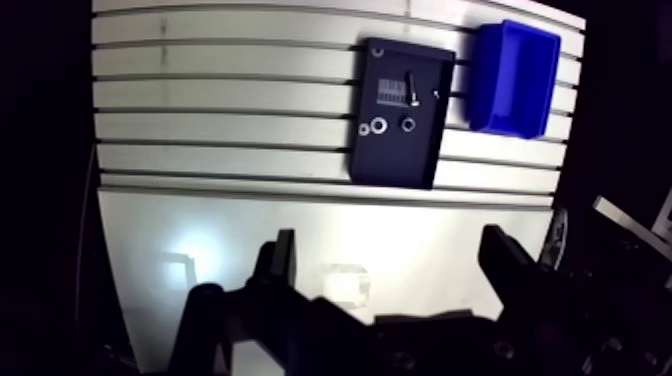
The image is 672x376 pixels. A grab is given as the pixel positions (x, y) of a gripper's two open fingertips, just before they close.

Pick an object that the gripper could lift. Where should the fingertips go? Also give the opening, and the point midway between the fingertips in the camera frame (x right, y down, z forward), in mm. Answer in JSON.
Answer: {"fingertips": [[349, 110], [370, 112]], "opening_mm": 31, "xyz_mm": [54, -113, 534]}

